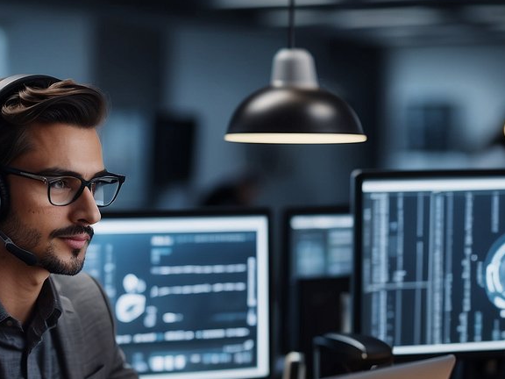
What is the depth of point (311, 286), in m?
2.783
